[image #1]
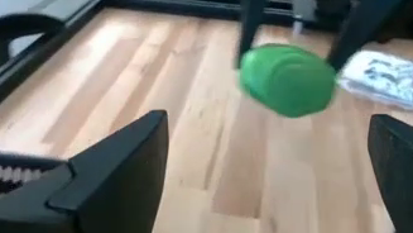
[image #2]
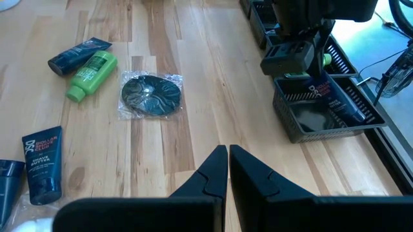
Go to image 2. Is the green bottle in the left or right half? left
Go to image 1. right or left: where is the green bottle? right
